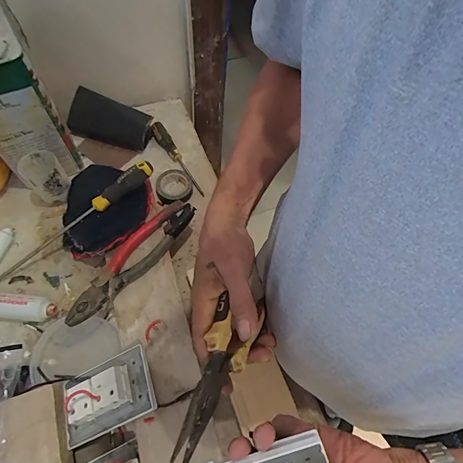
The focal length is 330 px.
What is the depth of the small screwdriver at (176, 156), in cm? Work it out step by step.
Edges: (153, 122), (203, 196)
Actual span parallel to the image plane ≈ 16.7 cm
Span in the image = √((203 − 153)² + (196 − 122)²) = 89 px
Depth = focal length × actual span ÷ span in the image = 330 × 16.7 ÷ 89 = 61.9 cm
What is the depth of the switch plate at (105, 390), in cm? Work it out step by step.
Edges: (139, 343), (70, 449)
Actual span parallel to the image plane ≈ 15.0 cm
Span in the image = √((139 − 70)² + (449 − 343)²) = 126 px
Depth = focal length × actual span ÷ span in the image = 330 × 15.0 ÷ 126 = 39.3 cm
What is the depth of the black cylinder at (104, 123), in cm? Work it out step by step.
Edges: (70, 106), (149, 140)
Actual span parallel to the image plane ≈ 16.3 cm
Span in the image = √((149 − 70)² + (140 − 106)²) = 86 px
Depth = focal length × actual span ÷ span in the image = 330 × 16.3 ÷ 86 = 62.5 cm
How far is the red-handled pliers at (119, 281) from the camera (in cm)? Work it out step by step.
Edges: (188, 203), (70, 326)
Actual span parallel to the image plane ≈ 24.7 cm
Span in the image = √((188 − 70)² + (326 − 203)²) = 170 px
Depth = focal length × actual span ÷ span in the image = 330 × 24.7 ÷ 170 = 47.9 cm
